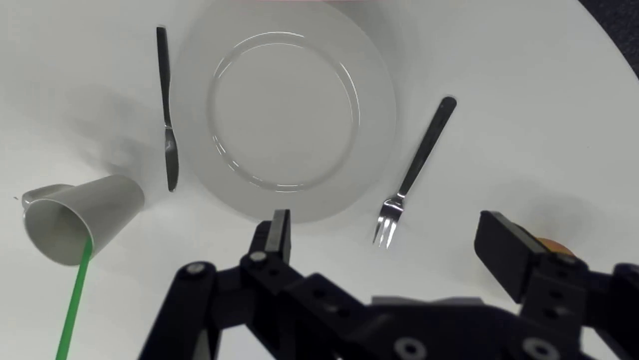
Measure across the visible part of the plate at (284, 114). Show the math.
Actual span ≈ 25.4 cm
Opposite edges: (170, 109), (395, 113)
Span in the image = √((395 - 170)² + (113 - 109)²) = 225 px
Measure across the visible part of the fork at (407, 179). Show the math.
Actual span ≈ 18.8 cm
Opposite edges: (379, 239), (447, 96)
Span in the image = √((447 - 379)² + (239 - 96)²) = 158 px
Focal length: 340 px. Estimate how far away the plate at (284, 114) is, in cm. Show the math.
Distance = focal length · actual span / span in the image = 340 · 25.4 / 225 = 38.4 cm
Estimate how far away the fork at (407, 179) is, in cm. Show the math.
Distance = focal length · actual span / span in the image = 340 · 18.8 / 158 = 40.5 cm
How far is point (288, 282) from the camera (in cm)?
10.0
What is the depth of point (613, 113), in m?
0.339
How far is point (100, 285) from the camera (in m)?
0.552
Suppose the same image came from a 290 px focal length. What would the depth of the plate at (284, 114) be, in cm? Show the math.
Distance = focal length · actual span / span in the image = 290 · 25.4 / 225 = 32.7 cm
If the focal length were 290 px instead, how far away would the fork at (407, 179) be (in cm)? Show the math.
Distance = focal length · actual span / span in the image = 290 · 18.8 / 158 = 34.5 cm
